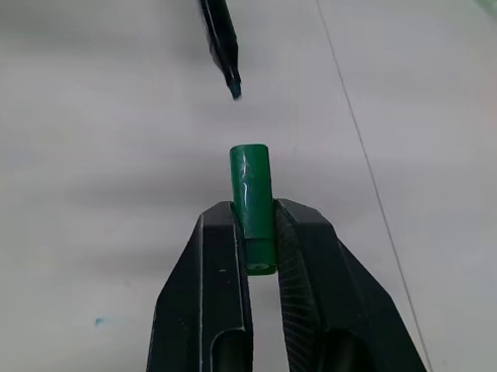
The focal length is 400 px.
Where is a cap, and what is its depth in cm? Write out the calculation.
Position in the image: (250, 201)
Endpoints: (248, 145), (259, 275)
Size in pixels = √((259 − 248)² + (275 − 145)²) = 130 px
Physical size ≈ 3.2 cm
Depth = focal length × physical size ÷ size in pixels = 400 × 3.2 ÷ 130 = 9.8 cm
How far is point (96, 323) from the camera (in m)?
0.190
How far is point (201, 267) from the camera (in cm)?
7.0
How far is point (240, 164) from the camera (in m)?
0.100
